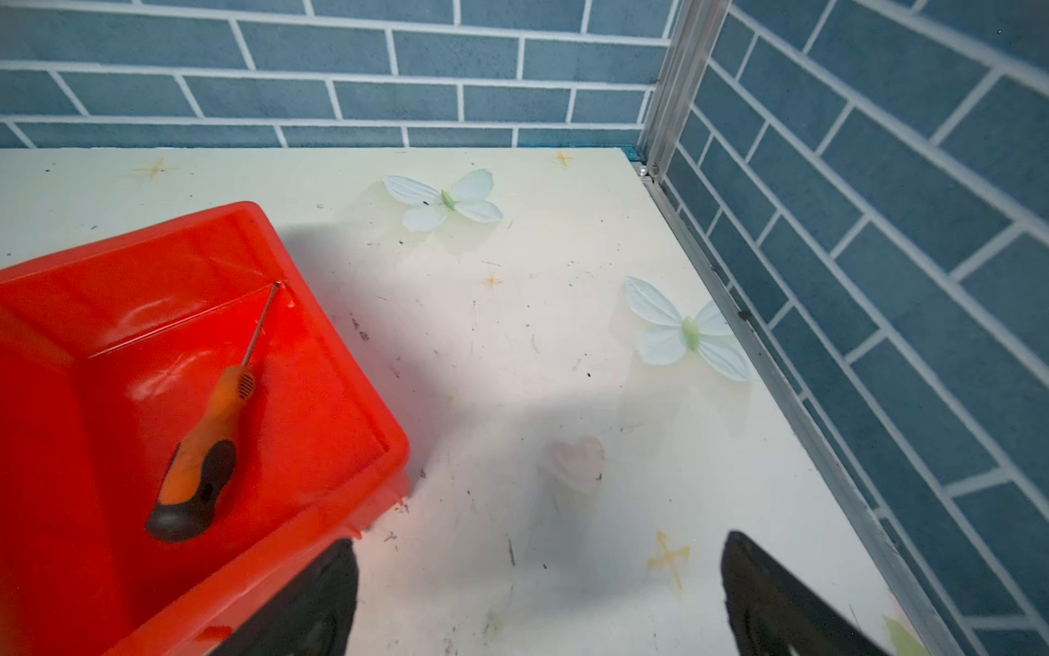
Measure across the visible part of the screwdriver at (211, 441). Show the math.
Actual span ≈ 15.7 cm
Edges: (169, 542), (279, 283)
Span in pixels = sqrt((279 - 169)^2 + (542 - 283)^2) = 281 px
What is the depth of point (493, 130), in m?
0.42
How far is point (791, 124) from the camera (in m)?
0.30
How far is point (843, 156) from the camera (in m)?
0.27
